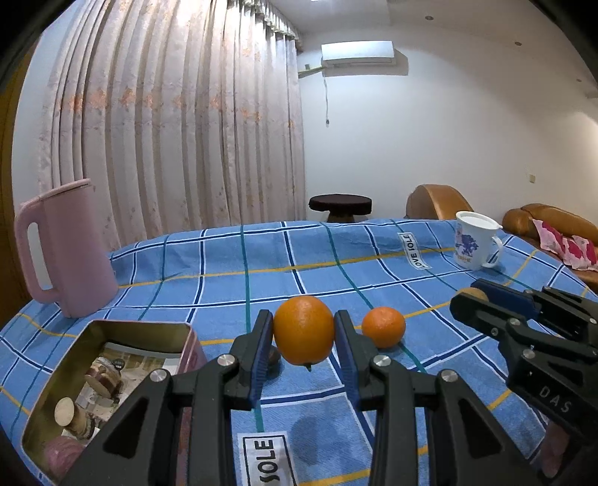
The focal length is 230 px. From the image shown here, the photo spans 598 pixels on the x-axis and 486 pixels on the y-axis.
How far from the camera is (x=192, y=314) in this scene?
0.895ft

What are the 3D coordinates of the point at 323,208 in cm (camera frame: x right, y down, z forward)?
(21.1, -46.2, 209.4)

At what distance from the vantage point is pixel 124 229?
82.6 cm

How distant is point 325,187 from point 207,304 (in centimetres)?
249.0

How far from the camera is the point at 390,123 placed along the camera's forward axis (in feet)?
6.76

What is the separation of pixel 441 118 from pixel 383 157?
85.7 cm

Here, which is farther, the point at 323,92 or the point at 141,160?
the point at 323,92

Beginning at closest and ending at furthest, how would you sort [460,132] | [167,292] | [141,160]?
[167,292] < [141,160] < [460,132]

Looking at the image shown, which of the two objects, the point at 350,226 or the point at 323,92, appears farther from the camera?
the point at 323,92

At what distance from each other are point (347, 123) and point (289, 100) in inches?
27.11

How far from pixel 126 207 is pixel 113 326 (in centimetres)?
90.0

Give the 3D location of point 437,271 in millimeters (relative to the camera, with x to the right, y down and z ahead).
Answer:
(248, 24, 366)

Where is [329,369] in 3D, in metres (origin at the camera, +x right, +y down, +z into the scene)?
(0.027, 0.103, 0.194)

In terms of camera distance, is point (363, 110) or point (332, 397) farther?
point (363, 110)

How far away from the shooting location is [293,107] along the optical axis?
2081 mm

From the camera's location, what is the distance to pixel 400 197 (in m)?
2.37

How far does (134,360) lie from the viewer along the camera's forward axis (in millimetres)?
184

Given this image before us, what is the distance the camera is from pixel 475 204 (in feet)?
6.65

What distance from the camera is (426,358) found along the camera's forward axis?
191 mm

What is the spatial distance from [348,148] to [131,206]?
224.0 centimetres

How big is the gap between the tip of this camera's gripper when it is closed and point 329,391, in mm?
92

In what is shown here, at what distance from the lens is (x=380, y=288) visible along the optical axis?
325 millimetres

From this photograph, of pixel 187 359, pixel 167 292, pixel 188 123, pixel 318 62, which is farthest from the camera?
pixel 318 62

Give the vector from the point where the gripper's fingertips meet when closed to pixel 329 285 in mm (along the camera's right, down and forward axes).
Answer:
(42, 7, 208)

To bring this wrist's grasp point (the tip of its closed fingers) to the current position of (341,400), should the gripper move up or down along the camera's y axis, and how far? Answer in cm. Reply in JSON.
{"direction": "down", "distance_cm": 8.3}

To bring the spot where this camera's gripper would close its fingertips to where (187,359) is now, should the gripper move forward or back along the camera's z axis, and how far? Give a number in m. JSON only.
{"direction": "forward", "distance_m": 0.026}

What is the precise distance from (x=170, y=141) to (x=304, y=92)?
1916 millimetres
